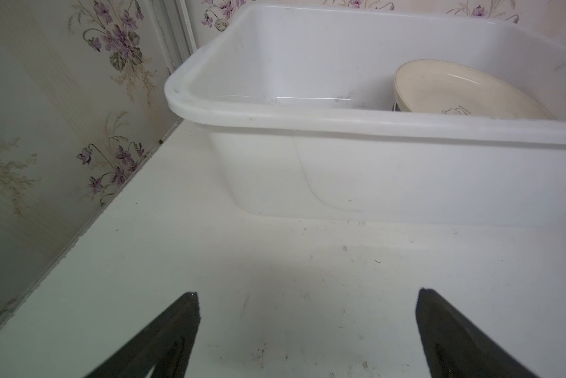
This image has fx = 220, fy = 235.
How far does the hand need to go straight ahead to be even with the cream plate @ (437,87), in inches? Approximately 11.1 inches.
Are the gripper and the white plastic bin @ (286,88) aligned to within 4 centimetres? No
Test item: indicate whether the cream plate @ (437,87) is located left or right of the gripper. Right, no doubt.
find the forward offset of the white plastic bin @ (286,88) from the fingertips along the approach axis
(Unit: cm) The white plastic bin @ (286,88) is 38.3 centimetres ahead.
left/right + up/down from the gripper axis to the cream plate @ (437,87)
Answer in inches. To line the gripper up with the cream plate @ (437,87) in its own frame, it should move 7.3 inches to the right and 1.9 inches up.
